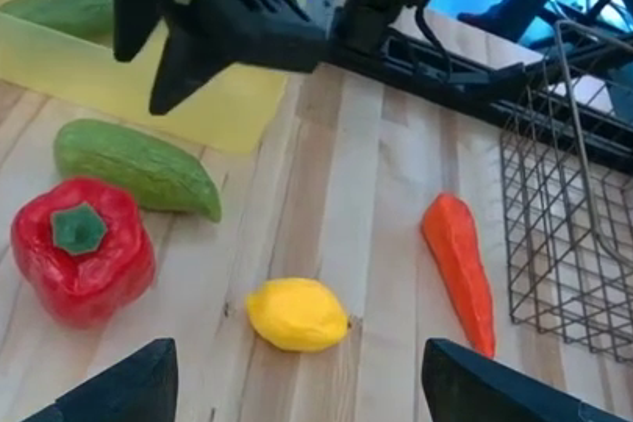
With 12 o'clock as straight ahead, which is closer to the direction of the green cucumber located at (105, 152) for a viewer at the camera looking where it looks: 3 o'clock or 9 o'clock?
9 o'clock
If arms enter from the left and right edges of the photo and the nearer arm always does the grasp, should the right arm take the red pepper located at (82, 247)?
no
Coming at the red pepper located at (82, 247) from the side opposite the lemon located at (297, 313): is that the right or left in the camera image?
left
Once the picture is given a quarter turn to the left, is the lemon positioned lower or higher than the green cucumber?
higher
